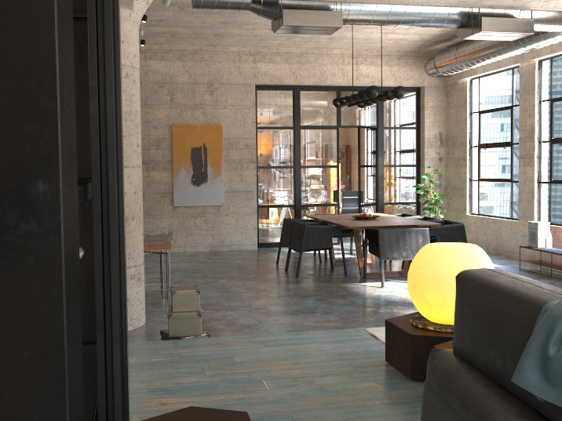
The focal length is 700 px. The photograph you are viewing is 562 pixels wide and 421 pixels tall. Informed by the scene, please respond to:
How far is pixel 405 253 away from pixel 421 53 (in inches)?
240

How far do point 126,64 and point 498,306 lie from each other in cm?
509

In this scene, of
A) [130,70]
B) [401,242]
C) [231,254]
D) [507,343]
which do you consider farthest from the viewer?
[231,254]

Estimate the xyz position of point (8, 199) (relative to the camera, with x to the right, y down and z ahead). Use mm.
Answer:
(-103, -4, 263)

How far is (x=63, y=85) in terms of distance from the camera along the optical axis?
0.28 meters

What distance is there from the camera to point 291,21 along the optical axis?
7398mm

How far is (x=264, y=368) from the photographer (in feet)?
12.2

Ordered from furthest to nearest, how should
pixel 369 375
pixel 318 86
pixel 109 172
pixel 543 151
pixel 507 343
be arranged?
1. pixel 318 86
2. pixel 543 151
3. pixel 369 375
4. pixel 507 343
5. pixel 109 172

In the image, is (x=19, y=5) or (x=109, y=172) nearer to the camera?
(x=19, y=5)

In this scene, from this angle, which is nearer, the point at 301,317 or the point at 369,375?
the point at 369,375

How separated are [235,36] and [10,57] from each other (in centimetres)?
1203

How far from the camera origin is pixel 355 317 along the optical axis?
706 centimetres

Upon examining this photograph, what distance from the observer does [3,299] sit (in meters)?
0.26

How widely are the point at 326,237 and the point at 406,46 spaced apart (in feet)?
16.8

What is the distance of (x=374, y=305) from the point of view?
769 centimetres

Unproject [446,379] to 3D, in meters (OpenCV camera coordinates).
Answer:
(0.58, 0.59, 2.44)

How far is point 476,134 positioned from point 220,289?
20.8 feet

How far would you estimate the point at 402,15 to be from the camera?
7972 millimetres

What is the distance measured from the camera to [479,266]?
11.5ft

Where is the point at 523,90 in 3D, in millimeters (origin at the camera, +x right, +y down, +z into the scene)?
(3868, -1912, 11046)

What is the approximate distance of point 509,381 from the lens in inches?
83.2

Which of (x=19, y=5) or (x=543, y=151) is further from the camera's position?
(x=543, y=151)

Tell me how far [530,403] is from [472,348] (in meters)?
0.38
